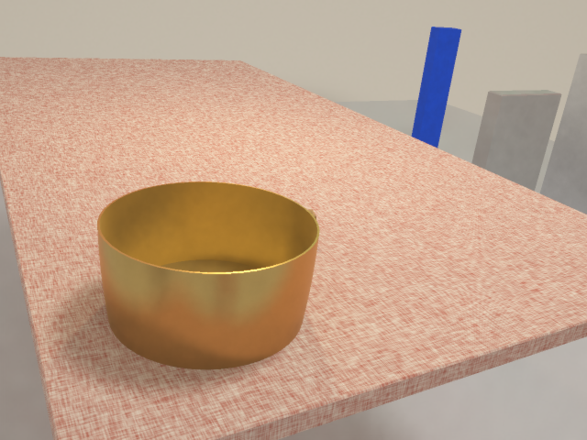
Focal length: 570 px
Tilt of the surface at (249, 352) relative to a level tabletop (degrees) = 84
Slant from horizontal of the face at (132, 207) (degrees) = 89
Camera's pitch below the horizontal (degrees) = 24
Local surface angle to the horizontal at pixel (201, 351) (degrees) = 85
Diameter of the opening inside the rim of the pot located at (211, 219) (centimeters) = 24.7
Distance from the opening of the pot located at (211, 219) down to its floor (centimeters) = 11.5
